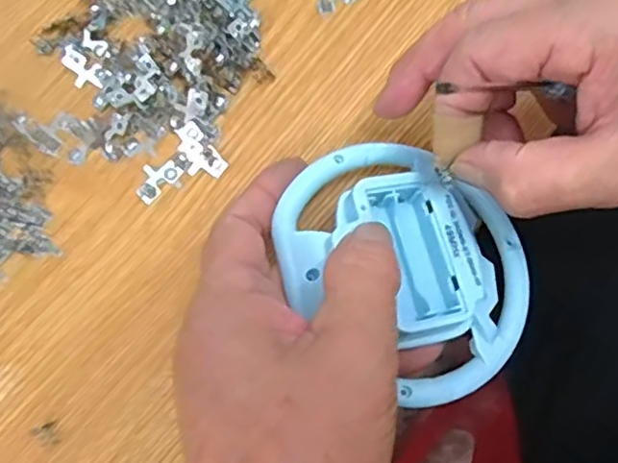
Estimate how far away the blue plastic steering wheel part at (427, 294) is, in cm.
24.0
